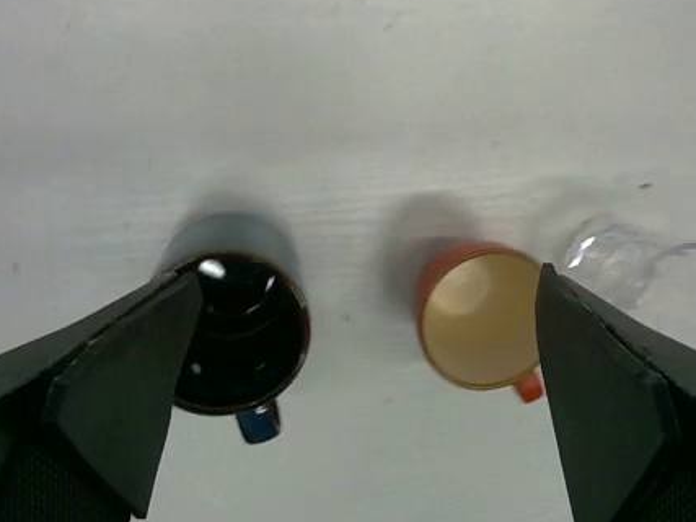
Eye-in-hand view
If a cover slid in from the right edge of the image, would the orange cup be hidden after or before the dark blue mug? Before
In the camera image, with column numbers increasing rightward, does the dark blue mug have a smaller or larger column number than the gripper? Smaller
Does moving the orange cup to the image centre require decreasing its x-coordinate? Yes
